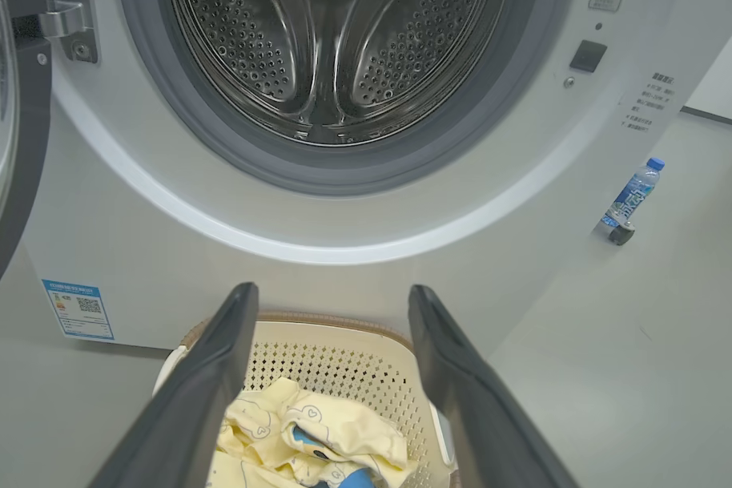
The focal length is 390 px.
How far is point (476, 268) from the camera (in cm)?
43.4
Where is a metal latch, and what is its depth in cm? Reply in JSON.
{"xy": [66, 25], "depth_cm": 27.1}
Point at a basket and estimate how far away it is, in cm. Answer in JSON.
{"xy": [347, 359], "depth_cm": 50.9}
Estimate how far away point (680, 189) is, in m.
1.463
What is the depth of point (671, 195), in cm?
139.7
